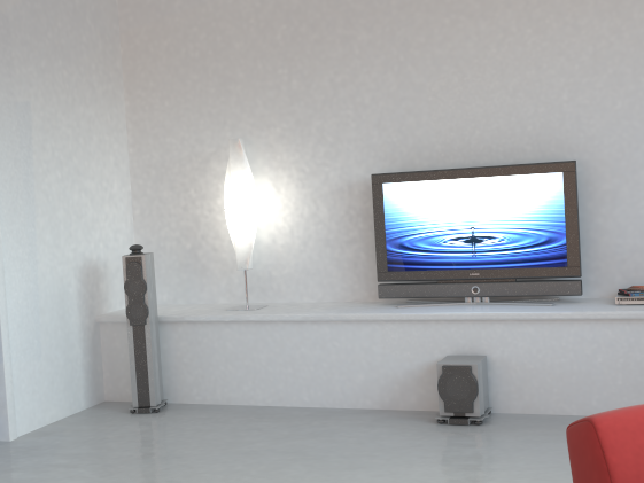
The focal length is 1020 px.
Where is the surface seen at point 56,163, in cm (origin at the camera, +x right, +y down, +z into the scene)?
(-187, -55, 708)

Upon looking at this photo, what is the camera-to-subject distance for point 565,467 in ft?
17.4

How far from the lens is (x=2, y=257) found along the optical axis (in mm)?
6445

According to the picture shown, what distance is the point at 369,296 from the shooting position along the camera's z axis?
7.43 meters

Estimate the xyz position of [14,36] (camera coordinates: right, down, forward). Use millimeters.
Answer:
(-2054, -1374, 6674)

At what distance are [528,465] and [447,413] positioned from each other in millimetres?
1010

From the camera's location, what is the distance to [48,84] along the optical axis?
277 inches

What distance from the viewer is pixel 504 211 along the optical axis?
6.81 metres

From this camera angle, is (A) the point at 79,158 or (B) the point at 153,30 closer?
(A) the point at 79,158

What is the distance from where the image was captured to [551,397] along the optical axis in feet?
21.1

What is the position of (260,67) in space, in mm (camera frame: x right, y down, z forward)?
(-464, -1302, 7574)

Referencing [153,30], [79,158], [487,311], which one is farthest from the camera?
[153,30]

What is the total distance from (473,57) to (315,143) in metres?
1.29

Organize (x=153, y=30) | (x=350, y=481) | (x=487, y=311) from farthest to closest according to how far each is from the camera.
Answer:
(x=153, y=30) → (x=487, y=311) → (x=350, y=481)

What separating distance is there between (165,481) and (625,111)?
148 inches

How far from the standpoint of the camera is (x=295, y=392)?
703 cm

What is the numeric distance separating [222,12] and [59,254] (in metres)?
2.20

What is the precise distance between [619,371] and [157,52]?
4.12 meters

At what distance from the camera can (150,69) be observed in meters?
7.88

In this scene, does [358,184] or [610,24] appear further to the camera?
[358,184]

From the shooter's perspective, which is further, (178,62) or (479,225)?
(178,62)

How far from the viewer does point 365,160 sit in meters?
7.36

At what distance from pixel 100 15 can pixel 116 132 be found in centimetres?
90
